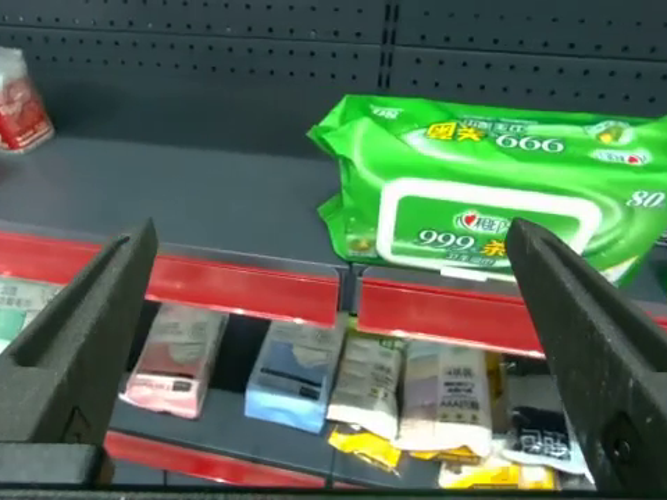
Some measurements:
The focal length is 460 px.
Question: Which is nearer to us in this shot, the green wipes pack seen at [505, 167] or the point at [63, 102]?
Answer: the green wipes pack seen at [505, 167]

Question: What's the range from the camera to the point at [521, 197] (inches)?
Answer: around 9.9 in

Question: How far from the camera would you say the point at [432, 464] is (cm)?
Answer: around 65.0 cm

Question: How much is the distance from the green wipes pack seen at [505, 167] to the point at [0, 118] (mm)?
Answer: around 432 mm

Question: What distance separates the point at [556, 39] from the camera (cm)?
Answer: around 47.6 cm

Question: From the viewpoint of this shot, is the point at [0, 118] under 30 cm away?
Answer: nope

